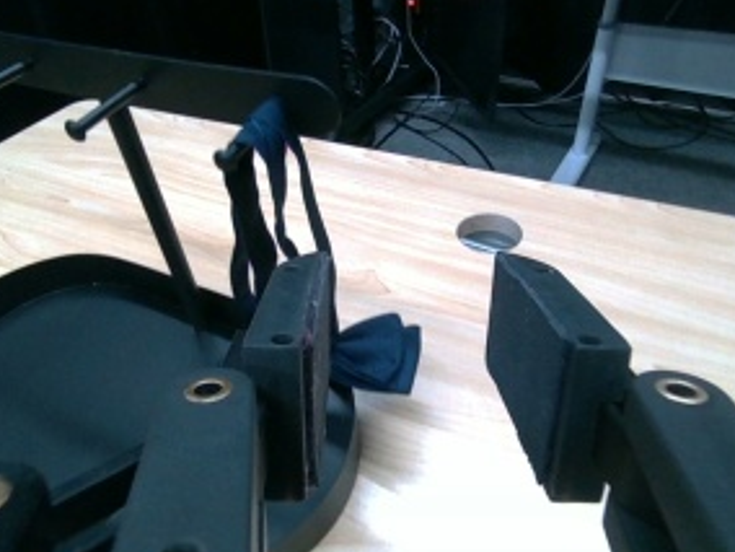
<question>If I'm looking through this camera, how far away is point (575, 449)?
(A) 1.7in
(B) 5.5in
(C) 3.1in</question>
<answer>C</answer>
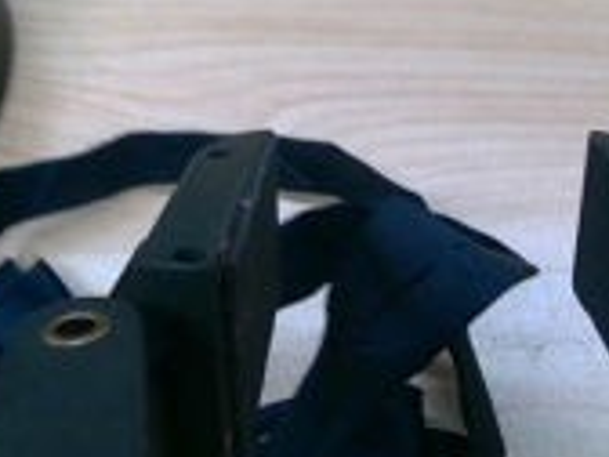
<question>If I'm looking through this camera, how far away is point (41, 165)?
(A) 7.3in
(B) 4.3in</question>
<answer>A</answer>
